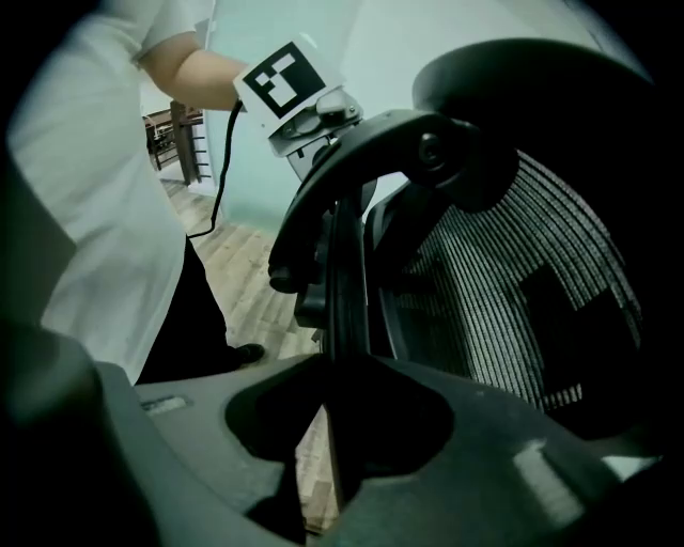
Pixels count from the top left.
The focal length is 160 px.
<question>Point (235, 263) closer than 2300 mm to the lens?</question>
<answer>yes</answer>
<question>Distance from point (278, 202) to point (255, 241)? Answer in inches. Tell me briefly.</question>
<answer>The distance from point (255, 241) to point (278, 202) is 18.0 in.</answer>
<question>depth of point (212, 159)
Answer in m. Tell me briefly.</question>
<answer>From where the picture was taken, point (212, 159) is about 1.064 m away.</answer>
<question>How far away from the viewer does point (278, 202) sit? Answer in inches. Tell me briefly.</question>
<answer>The camera is separated from point (278, 202) by 54.7 in.</answer>
